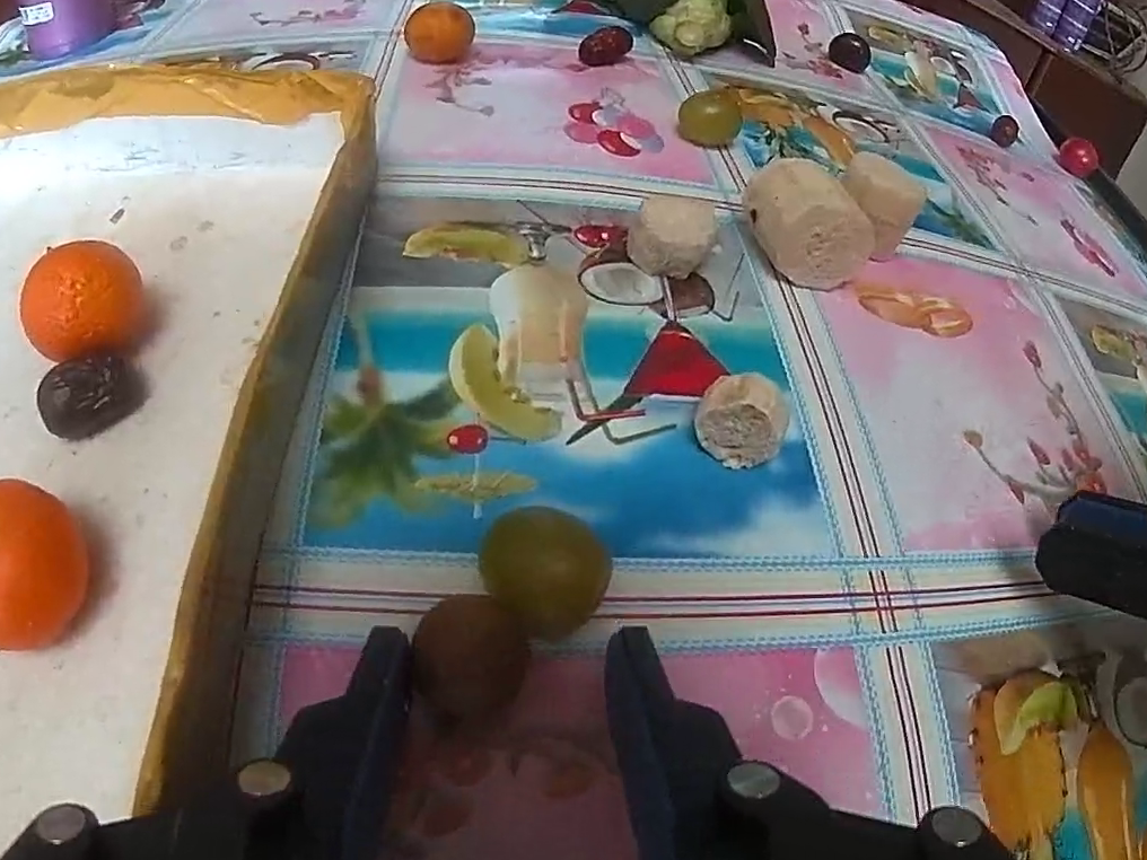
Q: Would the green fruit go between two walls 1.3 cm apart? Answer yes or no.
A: no
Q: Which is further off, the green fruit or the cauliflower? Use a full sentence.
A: Between the green fruit and the cauliflower, the more distant from the lens is the cauliflower.
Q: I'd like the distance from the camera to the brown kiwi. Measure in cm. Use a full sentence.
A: Seen from the camera, the brown kiwi lies at a depth of 11.5 cm.
